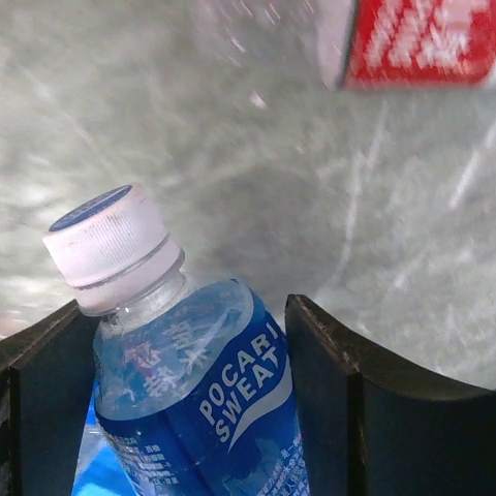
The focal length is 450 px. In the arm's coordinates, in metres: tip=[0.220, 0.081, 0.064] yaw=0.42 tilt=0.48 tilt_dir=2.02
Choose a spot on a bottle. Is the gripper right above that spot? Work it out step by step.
Bottle: pixel (194, 390)
Spot straight below the gripper: (196, 302)
Error right in the picture ≈ 0.002 m
Error up in the picture ≈ -0.001 m
Picture right, in the arm's axes = (cos(yaw), sin(yaw)) = (cos(0.42), sin(0.42)) = (0.913, 0.408)
Picture up, in the arm's axes = (-sin(yaw), cos(yaw)) = (-0.408, 0.913)
Move = error right × picture right + error up × picture up = 0.002 × (0.913, 0.408) + (-0.001) × (-0.408, 0.913) = (0.002, 0.000) m
Goal = tip + move = (0.220, 0.081) + (0.002, 0.000) = (0.222, 0.081) m
Length of the move = √(0.002² + 0.000²) = 0.002 m
Lined up (within 0.02 m)? 0.002 < 0.02, so yes
